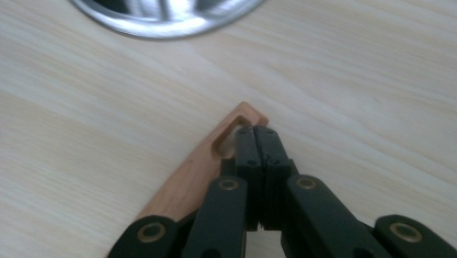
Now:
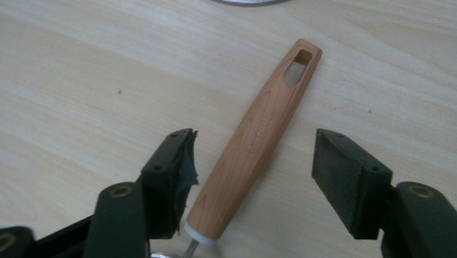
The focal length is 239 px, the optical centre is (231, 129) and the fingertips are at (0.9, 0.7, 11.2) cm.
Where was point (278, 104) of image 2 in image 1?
[199, 178]
